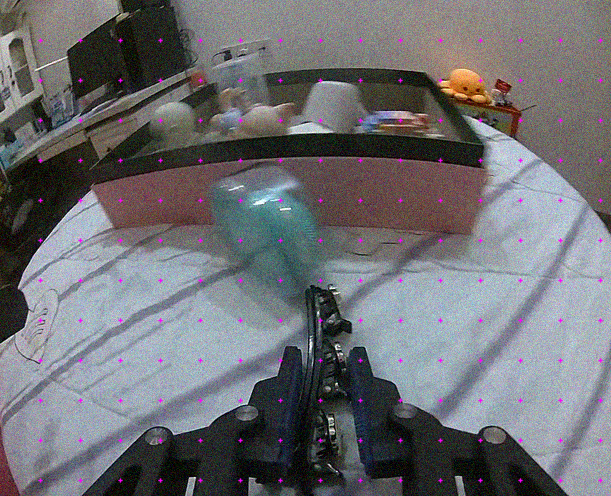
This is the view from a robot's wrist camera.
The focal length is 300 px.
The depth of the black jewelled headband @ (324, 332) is 12.2 cm.
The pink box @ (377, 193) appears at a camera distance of 16.0 cm.
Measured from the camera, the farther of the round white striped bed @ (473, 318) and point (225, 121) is point (225, 121).
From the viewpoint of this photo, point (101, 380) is 11.5 cm away.
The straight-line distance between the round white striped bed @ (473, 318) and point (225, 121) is 22.0 cm.
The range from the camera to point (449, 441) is 6.0 cm.
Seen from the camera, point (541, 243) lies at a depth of 14.8 cm.
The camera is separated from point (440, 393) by 9.7 cm.
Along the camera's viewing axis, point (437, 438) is 5.8 cm out.
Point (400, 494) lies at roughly 7.1 cm from the camera.
